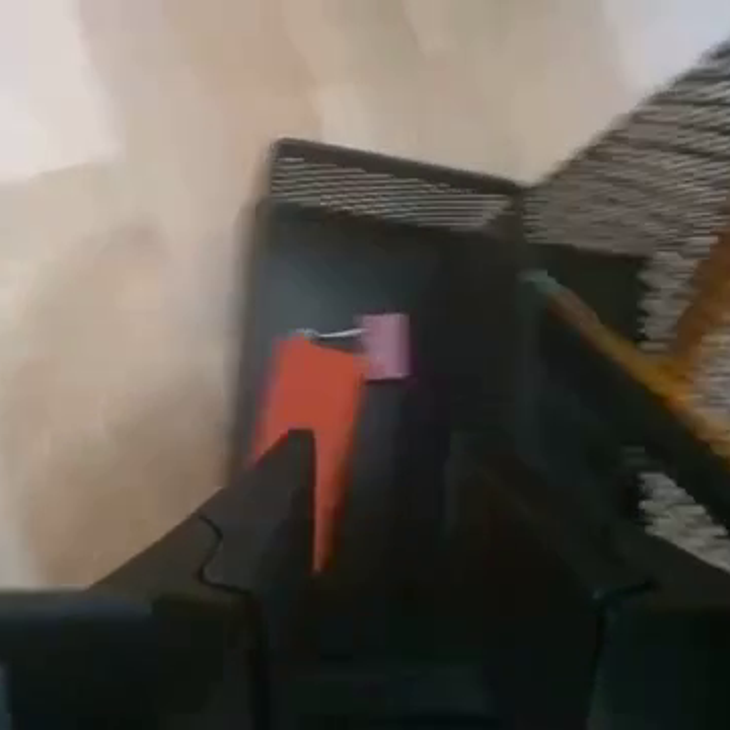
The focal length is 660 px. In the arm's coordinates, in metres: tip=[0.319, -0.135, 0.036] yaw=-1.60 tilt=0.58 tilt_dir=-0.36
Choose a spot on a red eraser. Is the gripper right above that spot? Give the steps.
Red eraser: at (305, 414)
Going straight down, the gripper lands at: (343, 474)
Offset right in the picture ≈ -0.008 m
Offset up in the picture ≈ 0.012 m
Picture right, in the arm's axes = (cos(yaw), sin(yaw)) = (cos(-1.60), sin(-1.60)) = (-0.029, -1.000)
Picture up, in the arm's axes = (-sin(yaw), cos(yaw)) = (1.000, -0.029)
Move = offset right × picture right + offset up × picture up = -0.008 × (-0.029, -1.000) + 0.012 × (1.000, -0.029) = (0.012, 0.008) m
New position = tip + move = (0.319, -0.135) + (0.012, 0.008) = (0.331, -0.127) m
Distance to move = √(0.012² + 0.008²) = 0.014 m
Lined up (within 0.02 m)? 0.014 < 0.02, so yes
